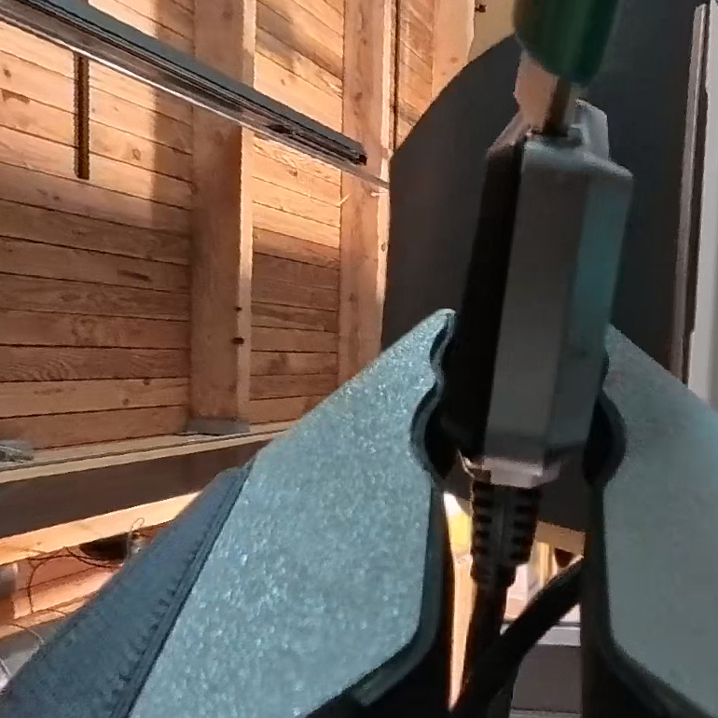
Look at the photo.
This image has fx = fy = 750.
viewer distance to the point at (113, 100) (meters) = 3.43
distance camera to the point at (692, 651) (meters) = 0.06
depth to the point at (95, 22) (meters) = 2.80
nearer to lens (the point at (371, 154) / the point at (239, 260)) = point at (239, 260)
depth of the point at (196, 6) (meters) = 3.78
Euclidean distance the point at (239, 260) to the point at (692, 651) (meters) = 3.66
